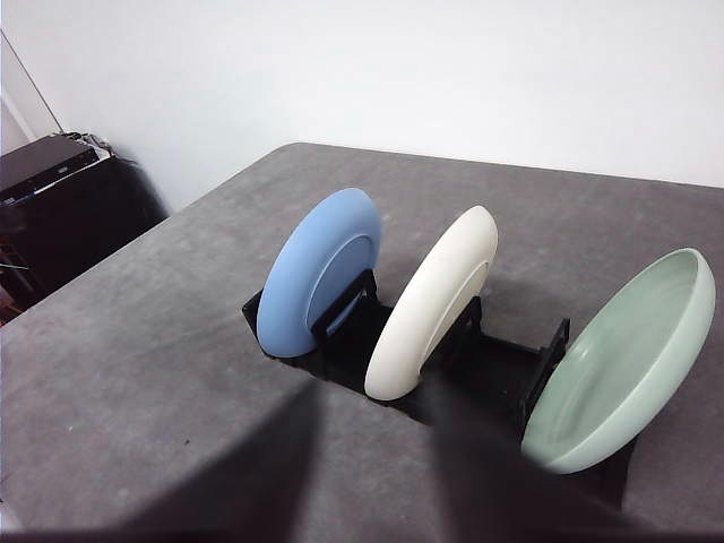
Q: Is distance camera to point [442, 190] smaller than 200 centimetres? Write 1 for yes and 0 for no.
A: 1
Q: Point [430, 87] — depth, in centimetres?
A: 84.7
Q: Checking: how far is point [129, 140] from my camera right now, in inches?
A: 65.4
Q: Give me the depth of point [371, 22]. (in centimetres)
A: 83.6
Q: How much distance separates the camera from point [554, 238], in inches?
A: 26.2
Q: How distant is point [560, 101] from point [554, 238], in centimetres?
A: 21.2
